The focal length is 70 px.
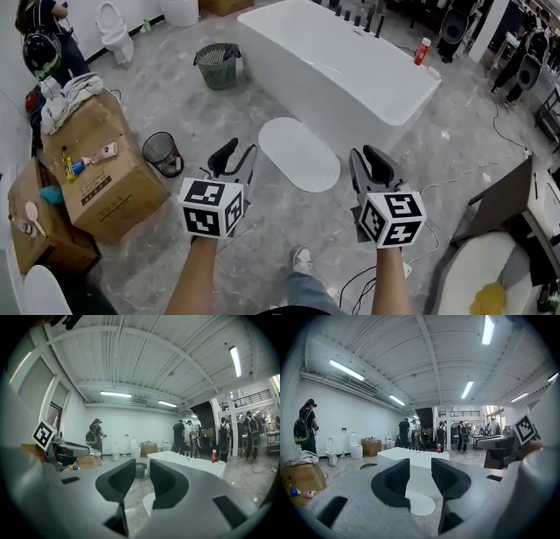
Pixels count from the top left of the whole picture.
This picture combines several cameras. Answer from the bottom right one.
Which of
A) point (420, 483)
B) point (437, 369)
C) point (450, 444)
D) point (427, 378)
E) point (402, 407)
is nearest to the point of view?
point (420, 483)

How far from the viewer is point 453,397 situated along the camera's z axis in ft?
10.971

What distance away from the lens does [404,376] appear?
193.2cm

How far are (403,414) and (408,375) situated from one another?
4164 mm

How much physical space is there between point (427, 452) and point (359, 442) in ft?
9.859

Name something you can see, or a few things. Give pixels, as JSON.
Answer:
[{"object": "mat", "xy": [418, 504]}]

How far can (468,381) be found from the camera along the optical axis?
1570 millimetres

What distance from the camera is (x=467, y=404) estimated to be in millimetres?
3416

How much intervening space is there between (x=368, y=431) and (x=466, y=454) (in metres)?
4.834

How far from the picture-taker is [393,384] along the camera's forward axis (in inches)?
88.50

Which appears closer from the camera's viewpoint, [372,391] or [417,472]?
[417,472]

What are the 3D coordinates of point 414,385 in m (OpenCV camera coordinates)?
(-0.236, -1.674, 2.452)

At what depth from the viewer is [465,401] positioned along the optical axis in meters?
3.437

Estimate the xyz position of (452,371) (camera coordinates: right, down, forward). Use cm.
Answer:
(99.7, -171.2, 157.0)

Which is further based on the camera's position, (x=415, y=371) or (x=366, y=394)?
(x=366, y=394)

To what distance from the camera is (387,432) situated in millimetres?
3943

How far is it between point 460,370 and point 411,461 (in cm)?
273.3

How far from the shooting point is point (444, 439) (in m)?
2.855
